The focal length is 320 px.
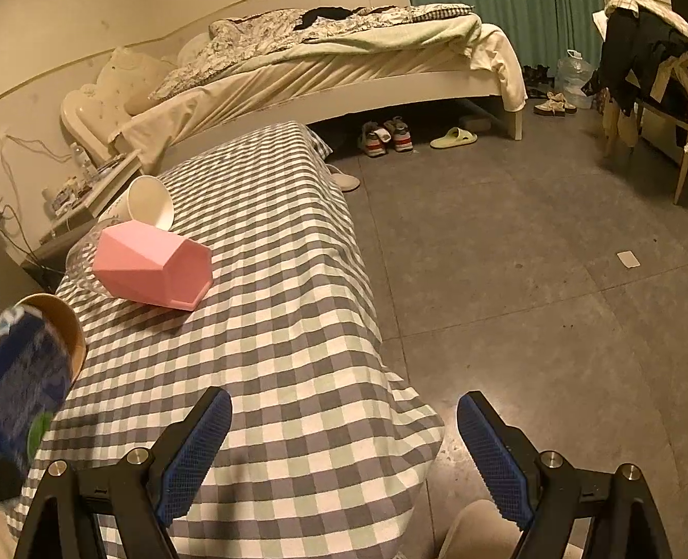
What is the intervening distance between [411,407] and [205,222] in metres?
0.25

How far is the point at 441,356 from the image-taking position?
2.292 feet

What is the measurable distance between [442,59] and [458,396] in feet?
4.22

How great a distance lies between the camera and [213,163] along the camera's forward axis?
0.42 meters

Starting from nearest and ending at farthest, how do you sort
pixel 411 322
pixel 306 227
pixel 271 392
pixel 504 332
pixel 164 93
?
1. pixel 271 392
2. pixel 306 227
3. pixel 504 332
4. pixel 411 322
5. pixel 164 93

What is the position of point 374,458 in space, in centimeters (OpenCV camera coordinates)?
(1.3, 7.4, 11.7)

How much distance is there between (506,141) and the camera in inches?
52.87

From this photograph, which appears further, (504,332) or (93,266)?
(504,332)

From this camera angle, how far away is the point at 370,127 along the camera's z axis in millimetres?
1400

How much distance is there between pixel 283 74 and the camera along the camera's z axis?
110.6 centimetres

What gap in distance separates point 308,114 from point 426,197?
0.62m

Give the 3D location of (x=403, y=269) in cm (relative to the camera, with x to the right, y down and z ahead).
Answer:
(17.2, -2.9, 90.7)

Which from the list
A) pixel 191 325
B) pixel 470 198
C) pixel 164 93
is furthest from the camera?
pixel 164 93

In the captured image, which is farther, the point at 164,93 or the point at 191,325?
the point at 164,93

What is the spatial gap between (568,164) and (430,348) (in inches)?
46.01

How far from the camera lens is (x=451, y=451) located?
54.9 cm

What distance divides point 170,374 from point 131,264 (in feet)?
0.26

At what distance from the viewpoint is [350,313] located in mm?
178

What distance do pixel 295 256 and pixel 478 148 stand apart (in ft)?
4.71

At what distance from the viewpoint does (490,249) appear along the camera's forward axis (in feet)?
2.89

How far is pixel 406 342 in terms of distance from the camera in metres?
0.75

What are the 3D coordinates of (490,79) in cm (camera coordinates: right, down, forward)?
(65.0, -91.8, 111.0)

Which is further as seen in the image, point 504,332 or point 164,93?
point 164,93
